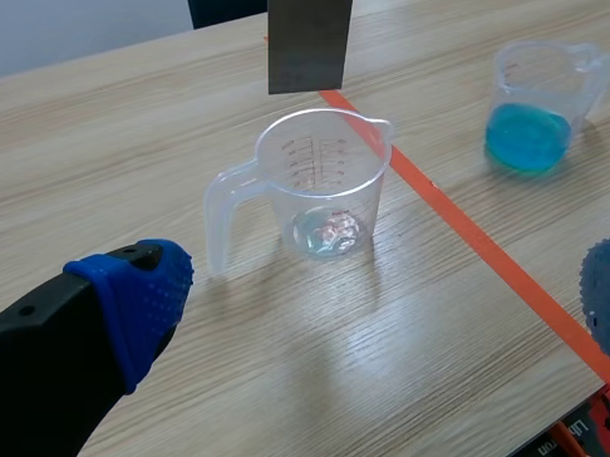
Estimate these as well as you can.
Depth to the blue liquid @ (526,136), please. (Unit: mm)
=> 433 mm
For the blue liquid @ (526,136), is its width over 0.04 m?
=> yes
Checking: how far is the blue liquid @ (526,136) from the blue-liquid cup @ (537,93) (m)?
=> 0.043 m
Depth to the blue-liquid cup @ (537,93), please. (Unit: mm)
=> 401 mm
